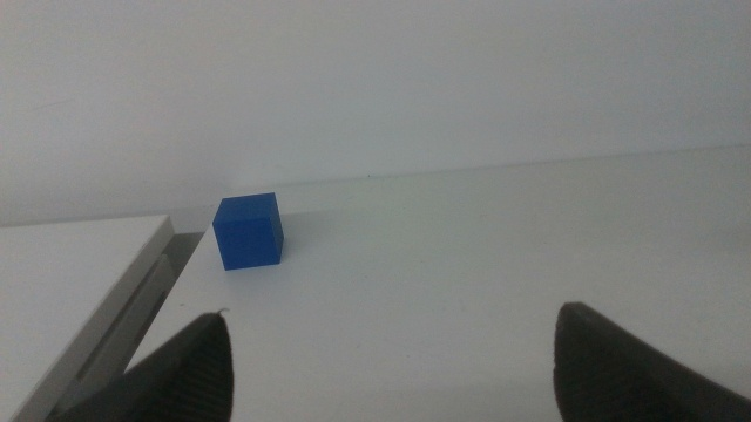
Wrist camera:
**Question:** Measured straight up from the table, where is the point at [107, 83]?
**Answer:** Its height is 13.8 centimeters.

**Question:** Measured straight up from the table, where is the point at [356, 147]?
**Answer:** Its height is 3.8 centimeters.

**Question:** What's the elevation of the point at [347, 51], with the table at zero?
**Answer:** It's 14.9 centimeters up.

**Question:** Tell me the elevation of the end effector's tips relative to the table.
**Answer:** The tips are 18.0 centimeters up.

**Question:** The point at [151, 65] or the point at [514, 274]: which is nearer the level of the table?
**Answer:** It's the point at [514, 274].

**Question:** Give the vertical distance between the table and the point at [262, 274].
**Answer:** Its height is 0.0 centimeters.

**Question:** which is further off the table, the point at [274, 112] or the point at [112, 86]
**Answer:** The point at [112, 86] is higher.

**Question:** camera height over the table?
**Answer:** The camera is at 26.4 centimeters.

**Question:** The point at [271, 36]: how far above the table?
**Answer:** It's 17.1 centimeters up.

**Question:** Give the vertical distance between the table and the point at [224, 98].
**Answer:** It's 11.0 centimeters up.

